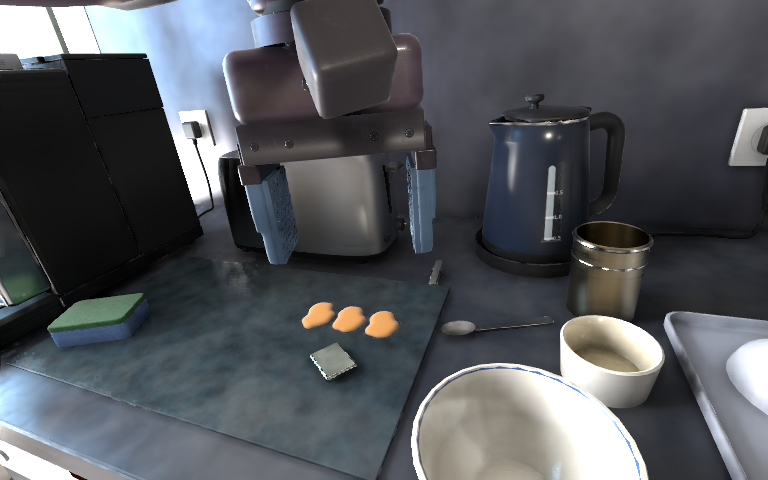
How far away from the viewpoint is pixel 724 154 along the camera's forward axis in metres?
0.58

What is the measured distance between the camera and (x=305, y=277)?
59.5cm

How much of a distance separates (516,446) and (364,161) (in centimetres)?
41.2

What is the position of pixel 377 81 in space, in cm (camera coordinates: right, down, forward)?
(-0.2, -4.5, 10.6)

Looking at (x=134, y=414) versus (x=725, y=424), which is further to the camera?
(x=134, y=414)

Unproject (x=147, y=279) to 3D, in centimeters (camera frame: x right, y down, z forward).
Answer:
(-40.8, 6.8, 64.7)

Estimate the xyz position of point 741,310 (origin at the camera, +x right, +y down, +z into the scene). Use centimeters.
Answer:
(41.6, 8.2, 43.7)

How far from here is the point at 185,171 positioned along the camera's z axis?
99.5cm

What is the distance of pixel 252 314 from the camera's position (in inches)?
20.23

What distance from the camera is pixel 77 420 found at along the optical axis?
14.87 inches

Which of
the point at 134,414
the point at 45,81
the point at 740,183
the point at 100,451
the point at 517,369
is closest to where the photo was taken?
the point at 517,369

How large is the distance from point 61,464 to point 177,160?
52.0 cm

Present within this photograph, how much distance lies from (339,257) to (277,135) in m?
0.45

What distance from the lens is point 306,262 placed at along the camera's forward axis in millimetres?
651

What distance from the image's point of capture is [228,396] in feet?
1.26

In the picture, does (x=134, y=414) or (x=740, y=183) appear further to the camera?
(x=740, y=183)

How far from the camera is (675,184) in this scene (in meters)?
0.62

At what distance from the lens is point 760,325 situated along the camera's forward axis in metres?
0.40

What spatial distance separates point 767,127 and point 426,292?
0.54 metres

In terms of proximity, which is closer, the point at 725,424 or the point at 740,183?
the point at 725,424

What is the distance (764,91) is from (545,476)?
2.059 ft

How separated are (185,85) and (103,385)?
0.72m

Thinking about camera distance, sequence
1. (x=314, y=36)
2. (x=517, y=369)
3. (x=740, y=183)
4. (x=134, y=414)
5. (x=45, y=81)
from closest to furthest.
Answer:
(x=314, y=36) < (x=517, y=369) < (x=134, y=414) < (x=45, y=81) < (x=740, y=183)
